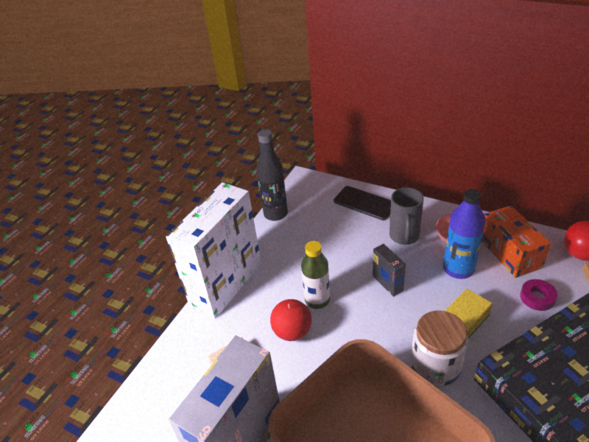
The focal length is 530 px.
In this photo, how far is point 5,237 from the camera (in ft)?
8.412

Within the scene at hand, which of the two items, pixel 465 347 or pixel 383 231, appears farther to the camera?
pixel 383 231

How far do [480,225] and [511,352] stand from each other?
24.1 cm

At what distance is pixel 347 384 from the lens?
947mm

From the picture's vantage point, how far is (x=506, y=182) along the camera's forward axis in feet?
4.389

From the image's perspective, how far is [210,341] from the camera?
3.417 feet

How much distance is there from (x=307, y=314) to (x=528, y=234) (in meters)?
0.482

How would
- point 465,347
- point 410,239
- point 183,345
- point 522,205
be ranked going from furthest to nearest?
point 522,205 > point 410,239 > point 183,345 > point 465,347

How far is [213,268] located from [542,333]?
60.2 centimetres

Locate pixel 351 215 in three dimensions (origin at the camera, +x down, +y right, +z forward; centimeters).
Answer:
(-1.3, 13.7, 127.7)

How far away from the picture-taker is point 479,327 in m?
1.016

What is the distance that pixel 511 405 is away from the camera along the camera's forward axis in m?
0.862

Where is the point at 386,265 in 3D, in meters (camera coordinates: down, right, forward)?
(0.088, 0.183, 1.054)

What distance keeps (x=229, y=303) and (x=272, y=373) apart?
31.6cm

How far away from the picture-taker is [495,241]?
3.692 ft

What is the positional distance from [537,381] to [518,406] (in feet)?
0.176

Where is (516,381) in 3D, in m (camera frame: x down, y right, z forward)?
(0.260, 0.360, 0.865)

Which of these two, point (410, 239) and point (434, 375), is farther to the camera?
point (410, 239)

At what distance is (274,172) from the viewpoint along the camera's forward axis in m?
1.191

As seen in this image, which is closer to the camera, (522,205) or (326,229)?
(326,229)

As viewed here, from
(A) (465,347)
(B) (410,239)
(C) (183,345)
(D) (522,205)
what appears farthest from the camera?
(D) (522,205)

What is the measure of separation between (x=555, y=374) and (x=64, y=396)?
5.449 feet

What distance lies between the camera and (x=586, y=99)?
1123 mm
